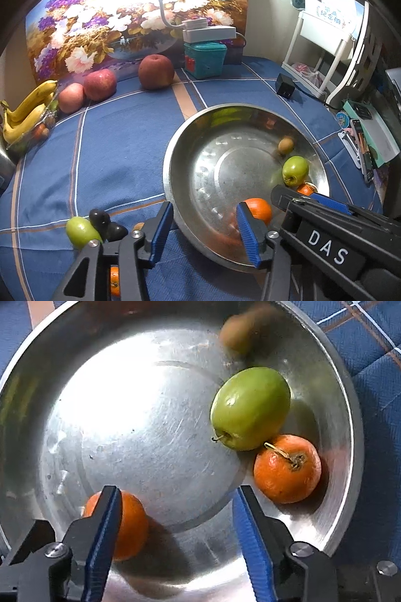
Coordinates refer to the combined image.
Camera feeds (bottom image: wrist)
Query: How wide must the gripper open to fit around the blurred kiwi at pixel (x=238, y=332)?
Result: About 0.9 inches
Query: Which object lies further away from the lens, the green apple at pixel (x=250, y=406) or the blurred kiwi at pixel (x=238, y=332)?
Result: The blurred kiwi
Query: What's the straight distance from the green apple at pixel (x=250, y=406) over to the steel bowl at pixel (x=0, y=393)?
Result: About 6.5 inches
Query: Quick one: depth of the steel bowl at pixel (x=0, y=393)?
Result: About 7.3 inches
